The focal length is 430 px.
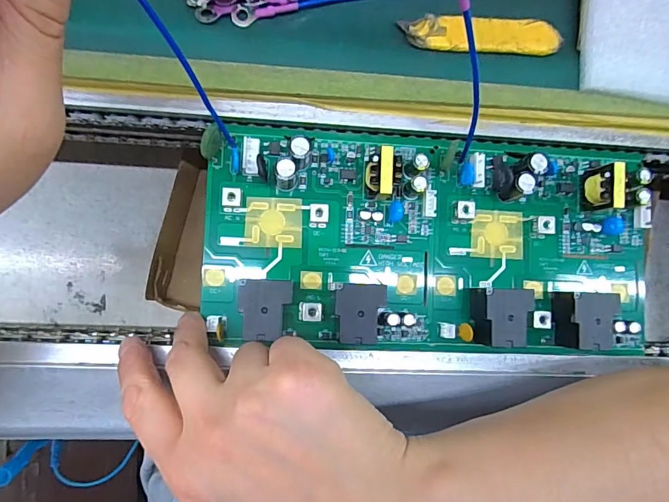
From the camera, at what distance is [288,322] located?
0.23m

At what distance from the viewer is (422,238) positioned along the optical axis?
24.9 cm

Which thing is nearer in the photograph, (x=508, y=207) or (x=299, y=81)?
(x=299, y=81)

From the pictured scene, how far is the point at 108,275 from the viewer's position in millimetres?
321

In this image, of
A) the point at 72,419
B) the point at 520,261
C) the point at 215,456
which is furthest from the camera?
the point at 520,261

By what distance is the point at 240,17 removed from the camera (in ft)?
0.77

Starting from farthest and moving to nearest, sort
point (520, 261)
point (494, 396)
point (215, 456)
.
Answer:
1. point (520, 261)
2. point (494, 396)
3. point (215, 456)

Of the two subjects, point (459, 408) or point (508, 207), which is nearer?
point (459, 408)

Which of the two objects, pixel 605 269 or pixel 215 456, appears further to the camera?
pixel 605 269

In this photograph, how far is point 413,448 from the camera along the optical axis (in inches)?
6.08

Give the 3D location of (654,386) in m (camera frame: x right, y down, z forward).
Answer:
(0.140, 0.060, 0.190)

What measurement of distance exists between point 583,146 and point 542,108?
0.145 ft

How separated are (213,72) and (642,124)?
248mm

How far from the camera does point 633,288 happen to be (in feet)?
0.86

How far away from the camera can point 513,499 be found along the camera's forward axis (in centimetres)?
14.7

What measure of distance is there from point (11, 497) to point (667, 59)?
0.70 meters

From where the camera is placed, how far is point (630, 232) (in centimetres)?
26.5

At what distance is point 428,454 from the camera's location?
153 millimetres

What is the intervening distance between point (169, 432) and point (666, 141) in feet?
1.03

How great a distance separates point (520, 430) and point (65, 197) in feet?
1.11

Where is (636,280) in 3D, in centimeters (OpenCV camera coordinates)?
(18.0, 1.8, 26.2)

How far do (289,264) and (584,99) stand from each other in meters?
0.19

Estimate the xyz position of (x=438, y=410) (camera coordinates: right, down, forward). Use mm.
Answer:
(55, 85, 227)
